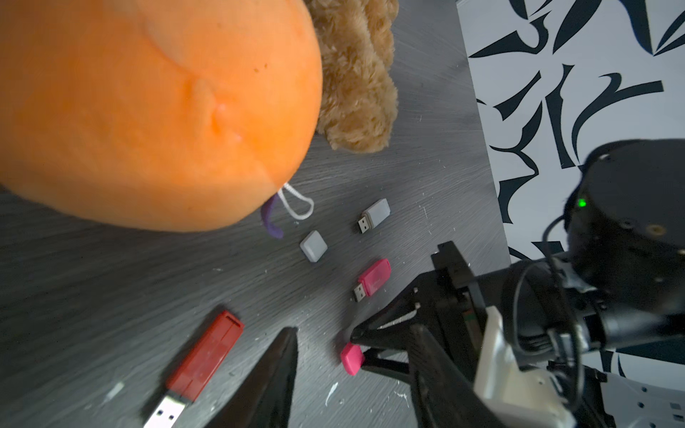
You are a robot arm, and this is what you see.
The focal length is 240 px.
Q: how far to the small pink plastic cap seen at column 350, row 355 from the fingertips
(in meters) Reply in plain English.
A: From the fingertips, the distance to the small pink plastic cap seen at column 350, row 355 comes to 0.109m.
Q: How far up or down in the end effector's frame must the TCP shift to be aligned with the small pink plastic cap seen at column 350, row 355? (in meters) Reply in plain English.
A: For the arm to point straight at the small pink plastic cap seen at column 350, row 355, its up/down shift in gripper coordinates is 0.094m down.
